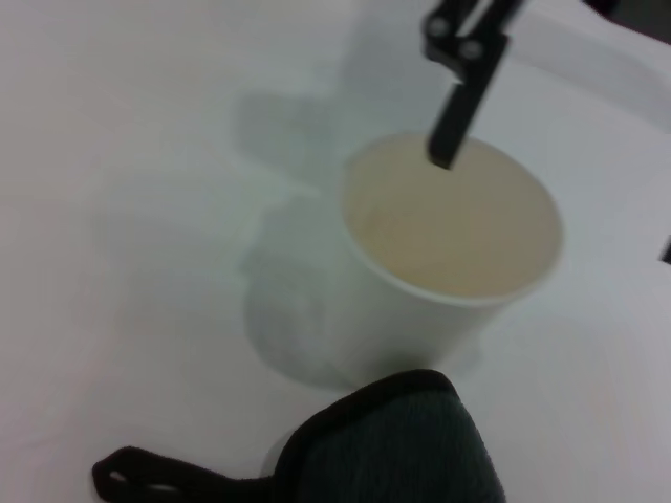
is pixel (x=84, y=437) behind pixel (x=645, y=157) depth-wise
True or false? False.
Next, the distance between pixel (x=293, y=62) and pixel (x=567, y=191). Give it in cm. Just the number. 16.4
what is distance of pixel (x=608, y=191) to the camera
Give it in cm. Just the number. 34.0
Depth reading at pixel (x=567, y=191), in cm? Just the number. 33.5
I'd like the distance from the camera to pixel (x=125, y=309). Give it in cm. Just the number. 24.6
